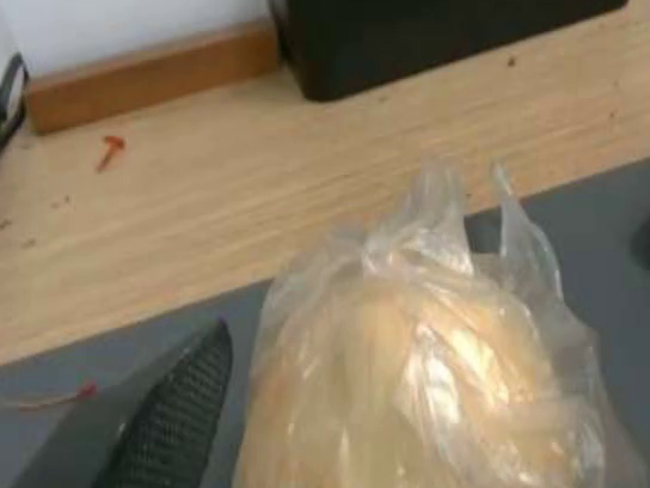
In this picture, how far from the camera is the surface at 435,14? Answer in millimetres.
about 330 millimetres
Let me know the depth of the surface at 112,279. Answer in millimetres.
about 259 millimetres
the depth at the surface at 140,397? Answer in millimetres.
about 95 millimetres
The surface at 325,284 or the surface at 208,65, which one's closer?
the surface at 325,284
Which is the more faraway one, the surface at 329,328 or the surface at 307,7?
the surface at 307,7
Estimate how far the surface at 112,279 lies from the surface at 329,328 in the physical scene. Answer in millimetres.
about 171 millimetres
